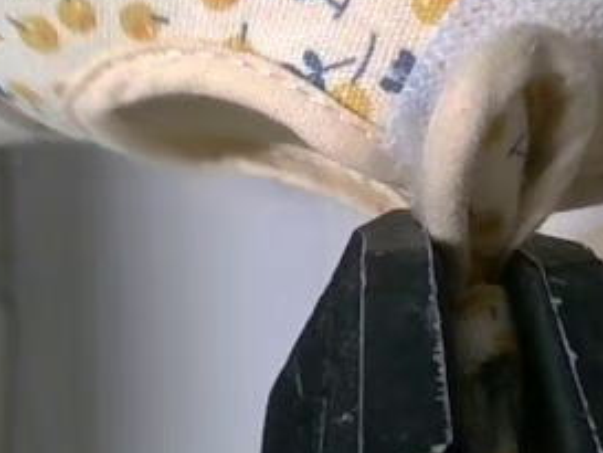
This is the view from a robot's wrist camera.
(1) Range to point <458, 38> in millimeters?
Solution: About 87 mm
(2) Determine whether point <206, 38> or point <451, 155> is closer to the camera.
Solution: Point <451, 155>
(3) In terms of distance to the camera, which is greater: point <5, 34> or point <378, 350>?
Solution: Point <5, 34>
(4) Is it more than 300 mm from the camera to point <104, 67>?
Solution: No
